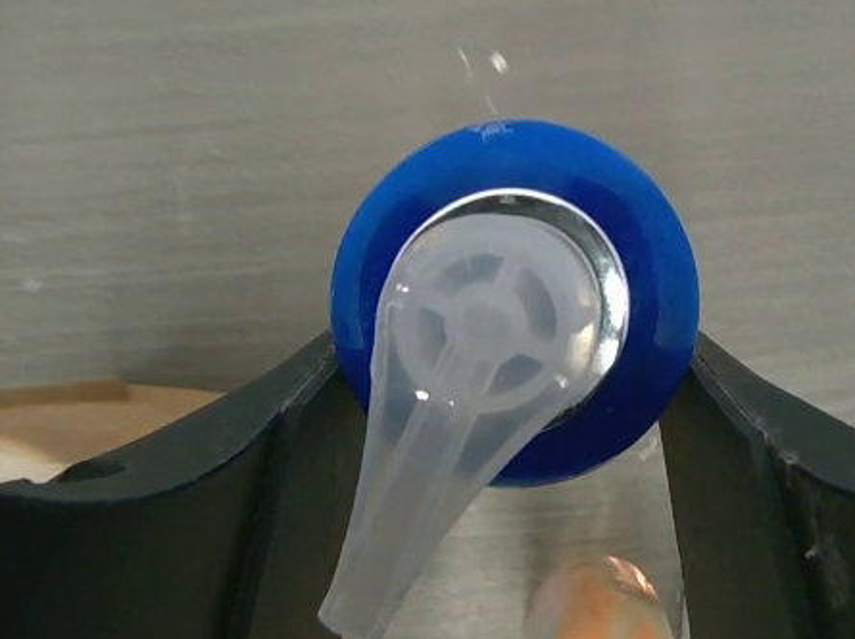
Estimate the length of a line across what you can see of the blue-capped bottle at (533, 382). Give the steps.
Physical size ≈ 5.0 cm
Opposite edges: (348, 377), (674, 387)
Size in pixels = √((674 - 348)² + (387 - 377)²) = 326 px
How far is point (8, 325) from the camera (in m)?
0.37
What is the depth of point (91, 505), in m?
0.05
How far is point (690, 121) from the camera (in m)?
0.39
